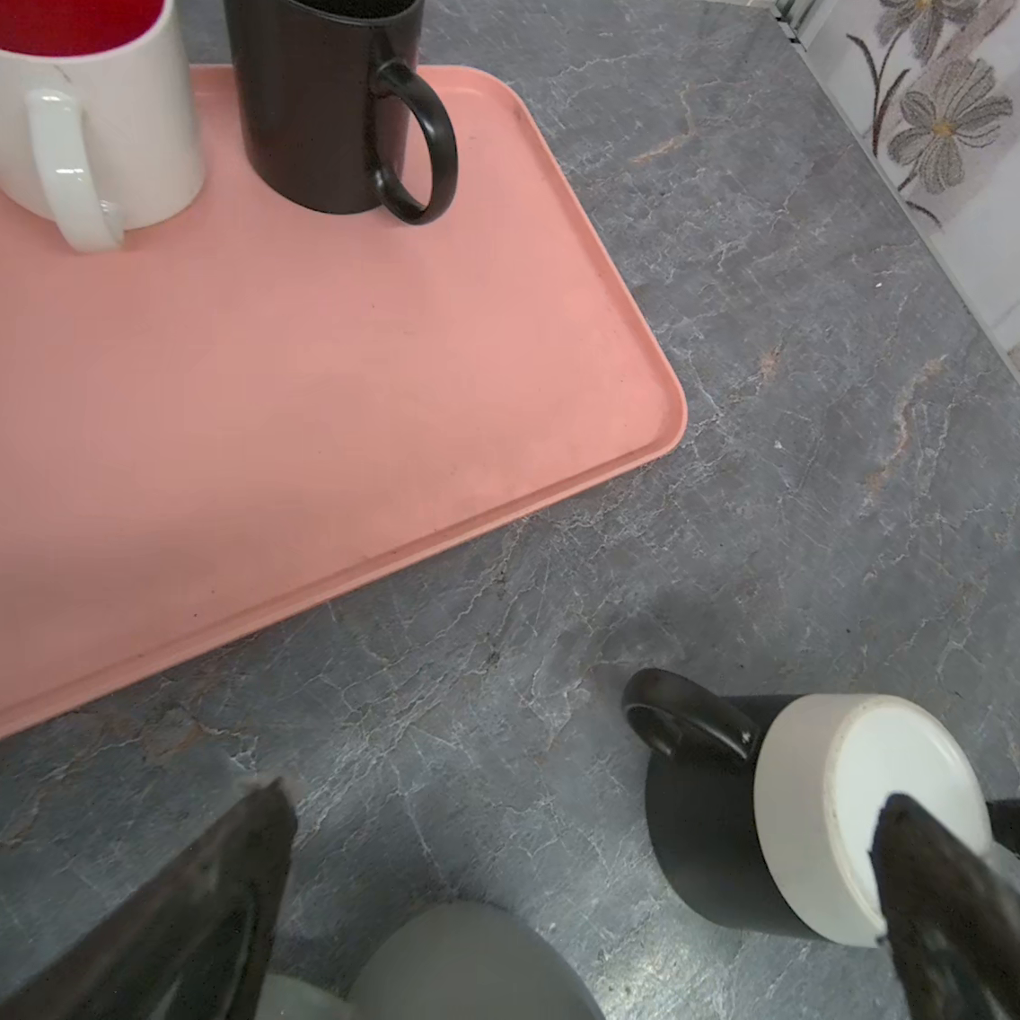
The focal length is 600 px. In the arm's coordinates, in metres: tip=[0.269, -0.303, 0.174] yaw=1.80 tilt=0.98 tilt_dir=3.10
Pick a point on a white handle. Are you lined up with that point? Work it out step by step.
White handle: pixel (92, 221)
Going straight down, the gripper lands at: (418, 807)
Offset right in the image ≈ -0.146 m
Offset up in the image ≈ 0.183 m
Image right, in the arm's axes = (cos(yaw), sin(yaw)) = (cos(1.80), sin(1.80)) = (-0.227, 0.974)
Image up, in the arm's axes = (-sin(yaw), cos(yaw)) = (-0.974, -0.227)
Move = offset right × image right + offset up × image up = -0.146 × (-0.227, 0.974) + 0.183 × (-0.974, -0.227) = (-0.145, -0.184) m
Goal = tip + move = (0.269, -0.303) + (-0.145, -0.184) = (0.124, -0.487) m
Distance to move = √((-0.145)² + (-0.184)²) = 0.234 m
Lined up (within 0.02 m)? 0.234 ≥ 0.02, so no
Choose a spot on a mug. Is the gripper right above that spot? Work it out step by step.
Mug: pixel (44, 30)
Going straight down, the gripper lands at: (418, 807)
Offset right in the image ≈ -0.183 m
Offset up in the image ≈ 0.260 m
Image right, in the arm's axes = (cos(yaw), sin(yaw)) = (cos(1.80), sin(1.80)) = (-0.227, 0.974)
Image up, in the arm's axes = (-sin(yaw), cos(yaw)) = (-0.974, -0.227)
Move = offset right × image right + offset up × image up = -0.183 × (-0.227, 0.974) + 0.260 × (-0.974, -0.227) = (-0.212, -0.237) m
Goal = tip + move = (0.269, -0.303) + (-0.212, -0.237) = (0.057, -0.540) m
Distance to move = √((-0.212)² + (-0.237)²) = 0.318 m
Lined up (within 0.02 m)? 0.318 ≥ 0.02, so no
